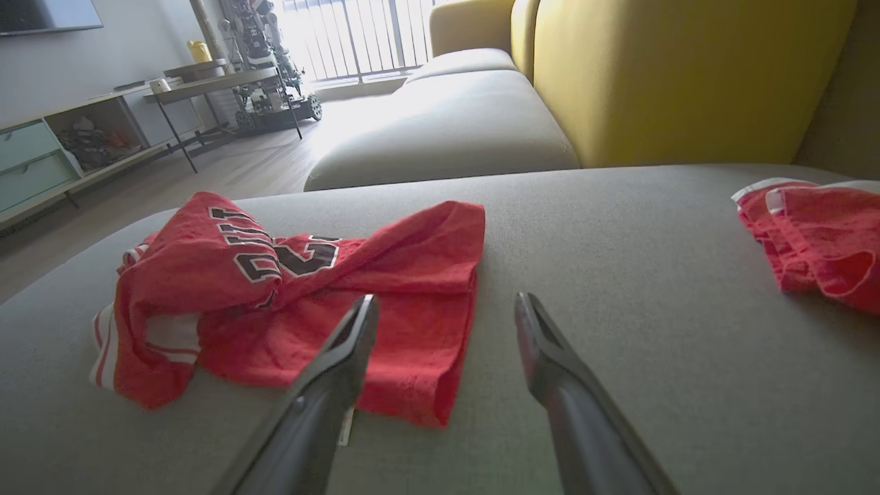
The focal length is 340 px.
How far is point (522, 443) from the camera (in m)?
0.177
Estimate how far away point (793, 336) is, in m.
0.199
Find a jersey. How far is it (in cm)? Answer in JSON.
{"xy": [309, 309], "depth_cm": 25.6}
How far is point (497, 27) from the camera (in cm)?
221.9
